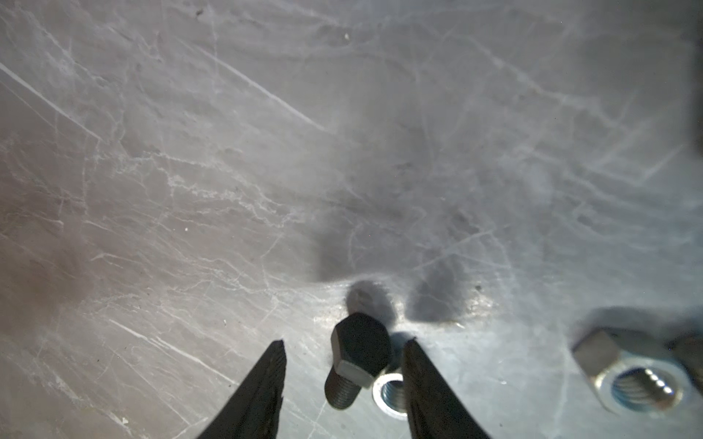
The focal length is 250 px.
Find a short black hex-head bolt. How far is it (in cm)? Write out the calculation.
Position in the image: (362, 351)
Endpoints: (333, 358), (387, 365)
Size in pixels = √((387 - 333)² + (365 - 358)²) = 54 px
True size ≈ 2.2 cm
Distance = focal length × true size / size in pixels = 250 × 2.2 / 54 = 10.2 cm
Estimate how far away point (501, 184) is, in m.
0.088
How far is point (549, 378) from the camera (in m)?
0.099
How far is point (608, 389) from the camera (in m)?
0.082
